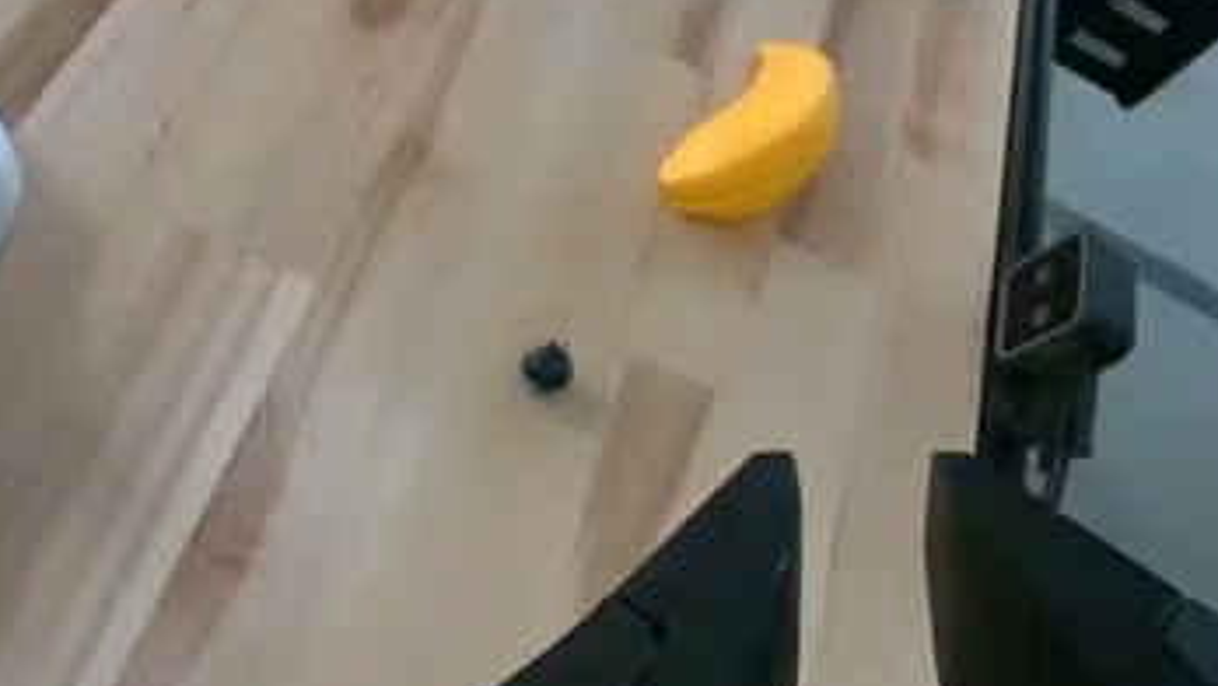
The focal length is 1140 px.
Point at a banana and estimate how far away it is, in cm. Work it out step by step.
Location: (754, 138)
Edges: (718, 109), (806, 184)
Size in pixels = √((806 - 718)² + (184 - 109)²) = 116 px
Physical size ≈ 4.1 cm
Depth = focal length · physical size / size in pixels = 1140 · 4.1 / 116 = 40.3 cm
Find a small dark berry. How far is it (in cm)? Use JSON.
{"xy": [554, 362], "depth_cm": 34.2}
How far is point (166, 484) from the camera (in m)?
0.288
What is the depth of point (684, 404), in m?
0.370
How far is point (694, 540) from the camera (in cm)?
8.4
